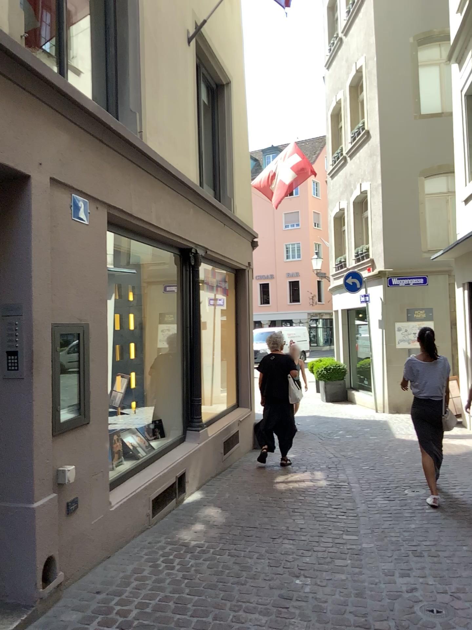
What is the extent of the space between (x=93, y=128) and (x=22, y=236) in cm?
98

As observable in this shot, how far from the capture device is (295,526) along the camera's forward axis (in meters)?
4.20

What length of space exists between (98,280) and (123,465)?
1.69 metres

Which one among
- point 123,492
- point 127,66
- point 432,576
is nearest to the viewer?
point 432,576

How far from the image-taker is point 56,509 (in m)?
2.96

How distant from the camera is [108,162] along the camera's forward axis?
367cm

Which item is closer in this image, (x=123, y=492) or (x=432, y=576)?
(x=432, y=576)

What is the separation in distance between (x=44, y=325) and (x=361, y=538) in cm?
278

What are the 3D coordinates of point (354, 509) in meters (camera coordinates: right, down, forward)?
(1.04, 1.74, 4.64)

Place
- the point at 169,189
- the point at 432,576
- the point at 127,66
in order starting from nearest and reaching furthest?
the point at 432,576 → the point at 127,66 → the point at 169,189

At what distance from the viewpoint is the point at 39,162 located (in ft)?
9.48

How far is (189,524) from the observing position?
4234mm

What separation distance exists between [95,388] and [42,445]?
69 centimetres

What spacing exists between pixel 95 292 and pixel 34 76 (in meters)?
1.38

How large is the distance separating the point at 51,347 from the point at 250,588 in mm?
1843

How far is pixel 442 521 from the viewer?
4254 millimetres

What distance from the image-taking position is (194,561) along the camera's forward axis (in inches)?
137

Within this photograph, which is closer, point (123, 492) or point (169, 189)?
point (123, 492)

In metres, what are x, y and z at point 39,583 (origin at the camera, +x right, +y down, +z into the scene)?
(-1.05, 1.43, 2.78)

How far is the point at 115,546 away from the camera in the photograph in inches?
146

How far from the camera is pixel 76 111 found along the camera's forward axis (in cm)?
318

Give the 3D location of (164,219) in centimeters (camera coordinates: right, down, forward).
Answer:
(-63, -82, 456)
